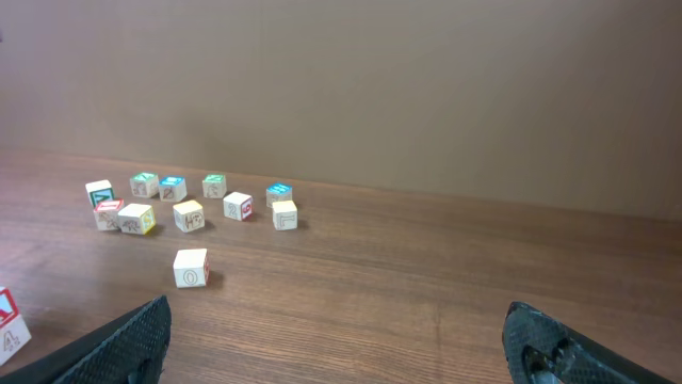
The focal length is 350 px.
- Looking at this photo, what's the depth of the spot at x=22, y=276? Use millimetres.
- 370 mm
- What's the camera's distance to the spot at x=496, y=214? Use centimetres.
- 56.3 cm
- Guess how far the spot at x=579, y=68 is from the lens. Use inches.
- 20.1 in
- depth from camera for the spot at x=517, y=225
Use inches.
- 21.0 in
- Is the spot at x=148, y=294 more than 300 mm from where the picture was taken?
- yes
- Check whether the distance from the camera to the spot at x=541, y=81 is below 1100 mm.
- yes
